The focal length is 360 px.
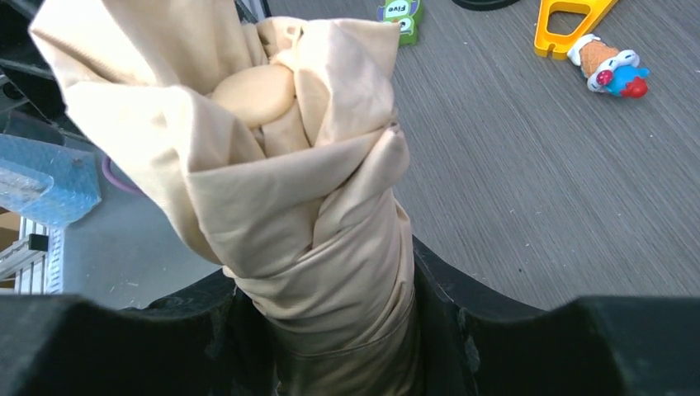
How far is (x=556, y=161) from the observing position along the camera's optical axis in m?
0.336

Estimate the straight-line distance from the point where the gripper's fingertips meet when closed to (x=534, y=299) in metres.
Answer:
0.242

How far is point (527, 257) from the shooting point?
323mm

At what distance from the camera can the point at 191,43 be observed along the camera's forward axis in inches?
3.01

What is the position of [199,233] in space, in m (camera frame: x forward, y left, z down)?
(0.072, 0.031, 0.007)

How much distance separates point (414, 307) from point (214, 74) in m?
0.080

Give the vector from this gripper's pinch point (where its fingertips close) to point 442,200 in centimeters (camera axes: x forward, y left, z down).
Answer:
(21.9, -9.7, -1.6)

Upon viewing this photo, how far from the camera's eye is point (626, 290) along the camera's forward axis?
288 millimetres

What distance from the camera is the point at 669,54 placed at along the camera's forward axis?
32.4cm

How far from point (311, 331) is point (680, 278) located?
331 mm

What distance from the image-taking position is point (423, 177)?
1.259 ft

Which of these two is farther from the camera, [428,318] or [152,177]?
[428,318]

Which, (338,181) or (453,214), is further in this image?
(453,214)

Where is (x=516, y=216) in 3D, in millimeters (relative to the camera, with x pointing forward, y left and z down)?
(337, -156, 16)

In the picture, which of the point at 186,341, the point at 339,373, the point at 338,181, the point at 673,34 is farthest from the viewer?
the point at 673,34

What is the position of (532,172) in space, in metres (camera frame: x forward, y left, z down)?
(0.342, -0.173, -0.025)

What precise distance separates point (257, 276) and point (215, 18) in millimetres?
57

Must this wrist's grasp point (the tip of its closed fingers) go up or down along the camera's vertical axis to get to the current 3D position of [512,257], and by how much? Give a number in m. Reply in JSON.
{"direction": "down", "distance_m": 0.037}

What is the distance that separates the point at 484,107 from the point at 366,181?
34.7cm

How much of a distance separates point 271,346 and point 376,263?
4.5 cm

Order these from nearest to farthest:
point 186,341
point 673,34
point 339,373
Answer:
point 186,341
point 339,373
point 673,34

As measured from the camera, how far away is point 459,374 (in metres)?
0.064

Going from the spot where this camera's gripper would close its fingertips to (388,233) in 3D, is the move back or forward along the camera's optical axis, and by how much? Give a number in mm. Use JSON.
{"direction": "back", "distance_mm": 64}

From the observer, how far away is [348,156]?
72mm

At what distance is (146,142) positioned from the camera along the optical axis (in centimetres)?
6.6
